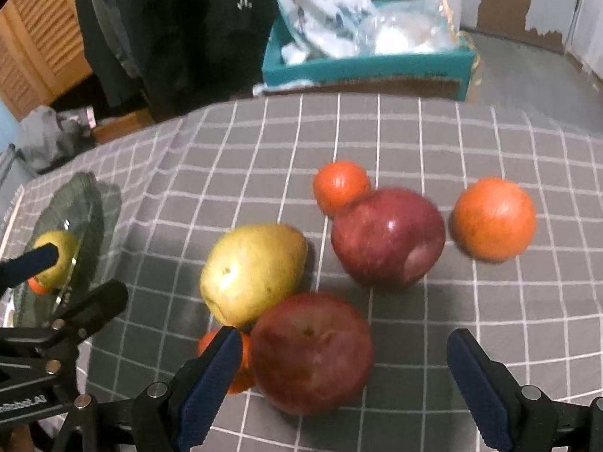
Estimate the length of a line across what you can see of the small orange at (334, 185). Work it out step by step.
True size ≈ 4.3 cm
Opposite edges: (316, 199), (362, 167)
Size in pixels = √((362 - 316)² + (199 - 167)²) = 56 px
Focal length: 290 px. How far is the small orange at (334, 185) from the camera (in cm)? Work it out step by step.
Depth = focal length × true size / size in pixels = 290 × 4.3 / 56 = 22.3 cm
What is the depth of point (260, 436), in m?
0.17
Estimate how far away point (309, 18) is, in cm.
38.2
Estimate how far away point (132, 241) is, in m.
0.23
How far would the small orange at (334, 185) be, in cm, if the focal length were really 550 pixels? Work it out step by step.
Depth = focal length × true size / size in pixels = 550 × 4.3 / 56 = 42.2 cm
